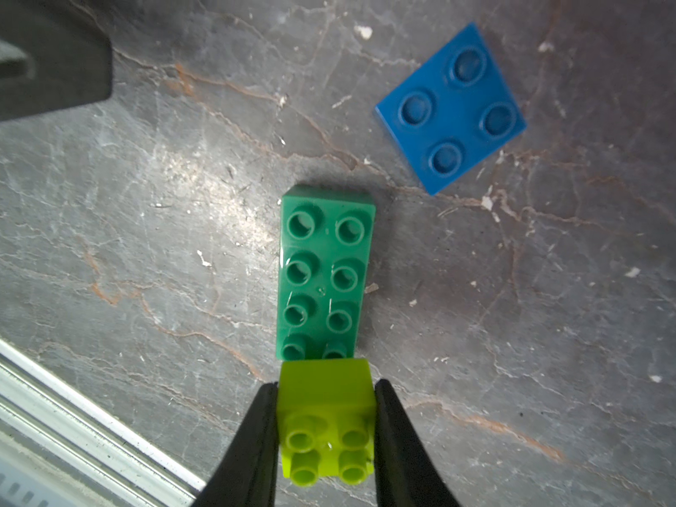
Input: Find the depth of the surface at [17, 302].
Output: 13.6 cm
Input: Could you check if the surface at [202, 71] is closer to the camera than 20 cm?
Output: yes
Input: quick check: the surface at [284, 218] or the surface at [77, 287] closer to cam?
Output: the surface at [284, 218]
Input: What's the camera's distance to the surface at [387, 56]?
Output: 9.5 cm
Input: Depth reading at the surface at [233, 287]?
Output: 12.8 cm
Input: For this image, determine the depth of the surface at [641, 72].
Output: 9.5 cm
